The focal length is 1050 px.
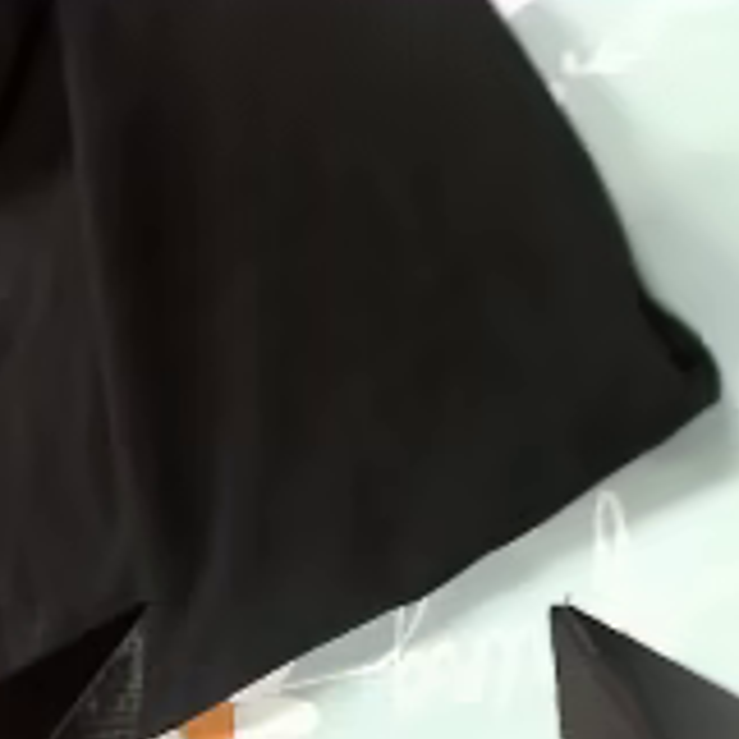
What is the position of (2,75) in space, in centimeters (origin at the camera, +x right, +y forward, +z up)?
(-12.5, 36.1, 10.0)

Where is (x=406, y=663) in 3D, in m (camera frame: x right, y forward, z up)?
(0.011, 0.304, -0.086)

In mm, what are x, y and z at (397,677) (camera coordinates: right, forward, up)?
(8, 307, -91)

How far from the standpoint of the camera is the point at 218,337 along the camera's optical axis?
1.019 ft

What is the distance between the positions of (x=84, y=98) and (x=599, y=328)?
17.8 cm

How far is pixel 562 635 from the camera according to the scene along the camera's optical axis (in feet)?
0.607

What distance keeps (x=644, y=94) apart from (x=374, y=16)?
0.073 metres

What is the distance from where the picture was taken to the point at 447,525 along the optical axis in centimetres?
27.4

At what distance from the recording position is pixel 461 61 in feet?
0.825

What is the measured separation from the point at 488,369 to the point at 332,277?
52mm

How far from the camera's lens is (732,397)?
0.754 ft

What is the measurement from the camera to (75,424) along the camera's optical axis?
368 millimetres

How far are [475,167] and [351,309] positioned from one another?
0.052m

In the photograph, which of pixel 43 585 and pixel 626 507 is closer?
pixel 626 507

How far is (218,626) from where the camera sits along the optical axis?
12.83 inches

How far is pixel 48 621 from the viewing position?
0.391 metres

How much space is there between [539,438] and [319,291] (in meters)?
0.073

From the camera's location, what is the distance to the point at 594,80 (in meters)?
0.238

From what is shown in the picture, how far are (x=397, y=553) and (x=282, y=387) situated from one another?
0.186 ft

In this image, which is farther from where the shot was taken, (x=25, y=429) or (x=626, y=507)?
(x=25, y=429)

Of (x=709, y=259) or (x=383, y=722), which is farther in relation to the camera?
(x=383, y=722)
